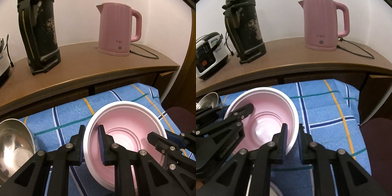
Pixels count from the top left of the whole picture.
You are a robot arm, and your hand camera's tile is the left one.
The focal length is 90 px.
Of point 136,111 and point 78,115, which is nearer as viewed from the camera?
point 136,111

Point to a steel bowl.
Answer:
[9,149]

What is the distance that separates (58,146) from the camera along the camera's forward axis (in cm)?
13.7

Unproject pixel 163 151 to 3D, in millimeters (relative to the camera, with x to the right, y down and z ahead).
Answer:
(80, 61, 76)

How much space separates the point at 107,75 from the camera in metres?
0.239

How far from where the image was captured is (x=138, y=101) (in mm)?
227

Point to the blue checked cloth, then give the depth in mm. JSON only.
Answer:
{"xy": [68, 114], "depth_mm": 187}

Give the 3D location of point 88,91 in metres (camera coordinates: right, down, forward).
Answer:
(-0.027, -0.018, 0.249)

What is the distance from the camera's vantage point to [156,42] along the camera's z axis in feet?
1.867

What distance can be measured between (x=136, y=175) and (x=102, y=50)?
1.262 ft

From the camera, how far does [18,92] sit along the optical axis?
0.168 m

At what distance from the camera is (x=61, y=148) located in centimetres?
6.9

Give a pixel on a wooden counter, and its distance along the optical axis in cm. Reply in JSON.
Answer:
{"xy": [81, 67], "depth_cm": 24.6}

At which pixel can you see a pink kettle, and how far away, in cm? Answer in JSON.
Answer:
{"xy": [117, 29], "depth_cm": 26.5}

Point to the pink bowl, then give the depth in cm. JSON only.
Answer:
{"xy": [127, 136], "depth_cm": 14.2}

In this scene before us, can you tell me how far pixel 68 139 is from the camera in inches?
5.89

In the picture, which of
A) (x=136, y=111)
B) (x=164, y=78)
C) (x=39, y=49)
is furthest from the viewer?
(x=164, y=78)

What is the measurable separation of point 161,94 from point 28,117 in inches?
29.13

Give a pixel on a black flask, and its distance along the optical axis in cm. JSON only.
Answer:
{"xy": [40, 34], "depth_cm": 15.8}

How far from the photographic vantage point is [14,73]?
243 mm

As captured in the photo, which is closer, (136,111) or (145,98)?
(136,111)

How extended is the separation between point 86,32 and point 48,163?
616mm

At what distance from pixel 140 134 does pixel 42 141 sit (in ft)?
0.585
